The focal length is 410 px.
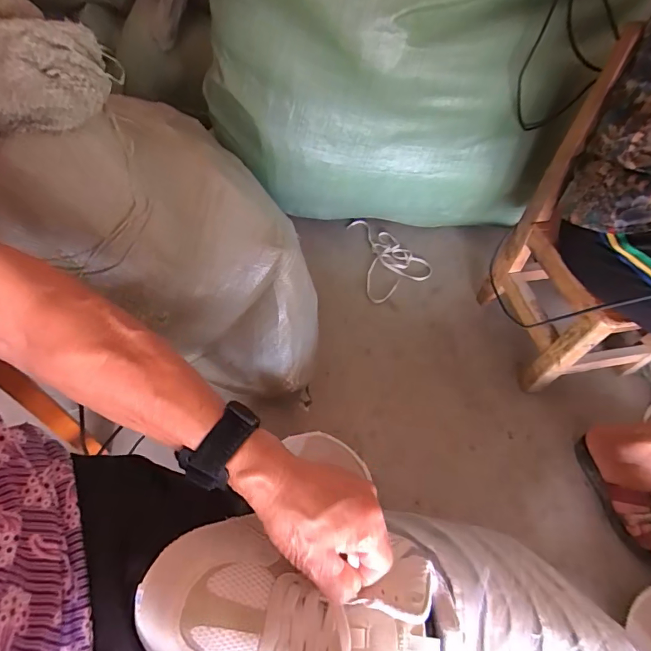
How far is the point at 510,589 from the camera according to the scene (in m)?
0.44

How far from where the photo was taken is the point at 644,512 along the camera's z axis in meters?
0.68

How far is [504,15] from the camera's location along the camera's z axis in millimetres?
682

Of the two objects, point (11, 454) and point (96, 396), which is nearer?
point (96, 396)

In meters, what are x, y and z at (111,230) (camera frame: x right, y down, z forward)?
(-0.219, -0.097, 0.419)

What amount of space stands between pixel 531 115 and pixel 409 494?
757 millimetres

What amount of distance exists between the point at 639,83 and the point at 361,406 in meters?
0.65

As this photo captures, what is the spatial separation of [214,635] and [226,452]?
0.12 metres

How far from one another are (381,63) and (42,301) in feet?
2.29

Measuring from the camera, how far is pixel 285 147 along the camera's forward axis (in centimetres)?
85.2

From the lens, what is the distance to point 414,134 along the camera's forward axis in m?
0.84

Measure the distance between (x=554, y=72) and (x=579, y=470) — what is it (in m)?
0.73

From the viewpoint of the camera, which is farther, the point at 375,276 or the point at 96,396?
the point at 375,276

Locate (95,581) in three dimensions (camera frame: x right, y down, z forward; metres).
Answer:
(-0.152, 0.169, 0.270)

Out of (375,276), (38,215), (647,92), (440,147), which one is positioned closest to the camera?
(38,215)

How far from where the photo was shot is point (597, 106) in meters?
0.62

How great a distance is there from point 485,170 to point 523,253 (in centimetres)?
21.0

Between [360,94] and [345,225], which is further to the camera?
[345,225]

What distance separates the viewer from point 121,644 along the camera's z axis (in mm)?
259

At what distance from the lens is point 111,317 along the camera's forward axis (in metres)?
0.26

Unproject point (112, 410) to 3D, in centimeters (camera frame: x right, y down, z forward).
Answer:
(-13.6, 5.4, 26.1)

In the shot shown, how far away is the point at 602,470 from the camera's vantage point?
71.1 cm

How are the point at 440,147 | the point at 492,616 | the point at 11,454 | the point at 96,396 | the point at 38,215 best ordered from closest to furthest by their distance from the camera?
the point at 96,396, the point at 11,454, the point at 38,215, the point at 492,616, the point at 440,147
